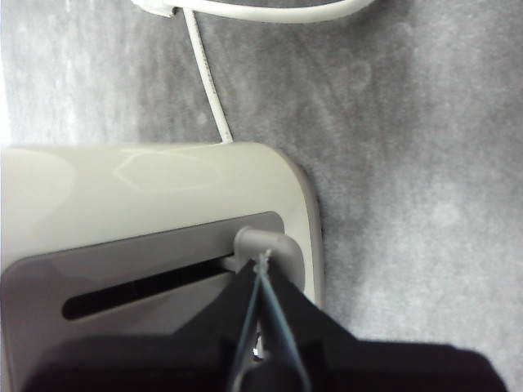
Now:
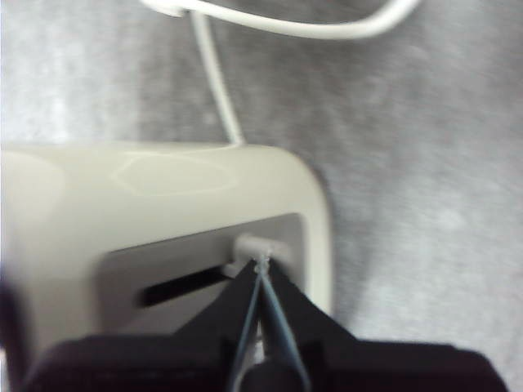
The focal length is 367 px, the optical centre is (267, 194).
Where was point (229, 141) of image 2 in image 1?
[219, 140]
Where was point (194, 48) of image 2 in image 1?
[186, 48]
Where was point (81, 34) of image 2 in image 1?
[87, 44]
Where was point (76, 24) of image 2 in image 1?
[83, 35]
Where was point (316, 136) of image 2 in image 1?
[303, 129]
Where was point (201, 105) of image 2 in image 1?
[194, 106]
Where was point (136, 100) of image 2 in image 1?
[136, 104]
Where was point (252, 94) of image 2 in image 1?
[240, 89]
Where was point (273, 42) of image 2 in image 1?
[258, 33]
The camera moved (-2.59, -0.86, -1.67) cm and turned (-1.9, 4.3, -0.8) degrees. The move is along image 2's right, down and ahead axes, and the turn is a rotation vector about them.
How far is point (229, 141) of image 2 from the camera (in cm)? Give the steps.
Same point in image 1: (219, 140)
Lens distortion: small
Corrected for the turn = (219, 140) rotated by (1.9, -4.3, 0.8) degrees = (191, 126)
Disparity in x = 191 - 229 = -38 px
Pixels from centre = 191 - 267 = -76 px
Depth = (focal length * move right - pixels from centre * move ahead) / disparity = (367 * (-2.59) - (-76) * (-1.67)) / (-38) = (-950.53 - 126.92) / (-38) = -1077.45 / (-38) = 28.4 cm
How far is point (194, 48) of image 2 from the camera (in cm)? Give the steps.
Same point in image 1: (186, 48)
Lens distortion: small
Corrected for the turn = (186, 48) rotated by (1.9, -4.3, 0.8) degrees = (157, 29)
Disparity in x = 157 - 194 = -37 px
Pixels from centre = 157 - 267 = -110 px
Depth = (focal length * move right - pixels from centre * move ahead) / disparity = (367 * (-2.59) - (-110) * (-1.67)) / (-37) = (-950.53 - 183.7) / (-37) = -1134.23 / (-37) = 30.7 cm
